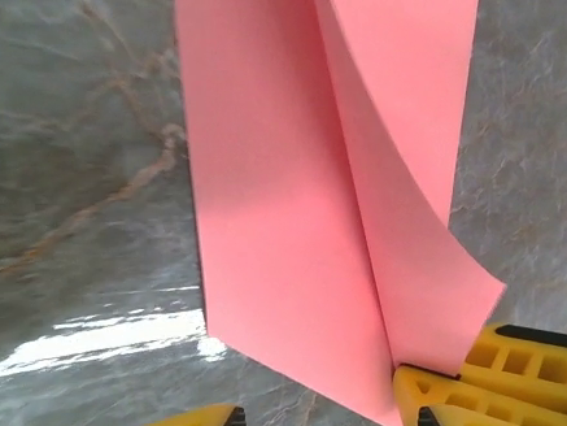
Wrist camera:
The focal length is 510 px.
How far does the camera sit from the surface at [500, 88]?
~17.9 cm.
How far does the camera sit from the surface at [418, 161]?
~16.2 cm.
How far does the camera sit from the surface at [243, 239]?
~12.9 cm.
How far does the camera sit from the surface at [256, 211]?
~13.0 cm.
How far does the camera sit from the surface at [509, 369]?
~16.8 cm.
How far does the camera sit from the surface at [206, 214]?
~12.1 cm.
